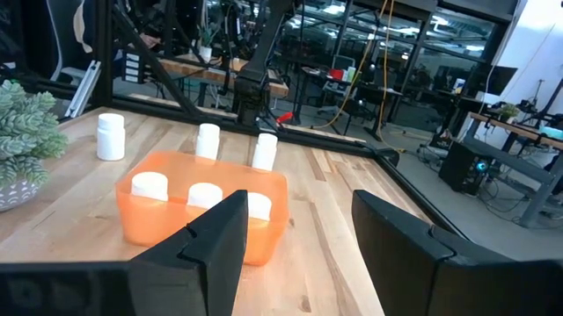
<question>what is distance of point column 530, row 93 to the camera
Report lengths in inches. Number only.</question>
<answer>142.3</answer>
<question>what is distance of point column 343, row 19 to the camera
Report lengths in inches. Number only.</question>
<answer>146.8</answer>
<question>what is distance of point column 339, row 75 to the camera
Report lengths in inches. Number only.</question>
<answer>136.6</answer>
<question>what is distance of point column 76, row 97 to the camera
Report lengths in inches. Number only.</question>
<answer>24.7</answer>
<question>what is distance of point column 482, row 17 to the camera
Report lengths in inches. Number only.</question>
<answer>152.7</answer>
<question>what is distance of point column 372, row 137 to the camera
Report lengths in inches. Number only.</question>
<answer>144.8</answer>
